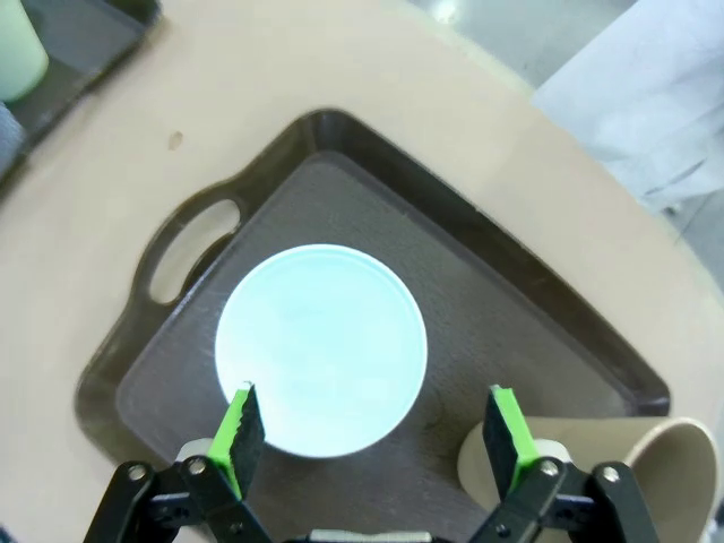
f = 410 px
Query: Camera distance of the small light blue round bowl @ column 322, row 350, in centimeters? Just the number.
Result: 22
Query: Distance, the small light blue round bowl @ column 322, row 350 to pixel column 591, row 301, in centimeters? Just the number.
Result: 23
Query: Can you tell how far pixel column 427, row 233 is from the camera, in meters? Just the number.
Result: 0.29
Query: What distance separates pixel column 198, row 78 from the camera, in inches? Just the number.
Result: 11
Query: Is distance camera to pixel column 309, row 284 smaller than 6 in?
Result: no
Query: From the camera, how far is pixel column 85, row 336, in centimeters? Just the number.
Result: 24
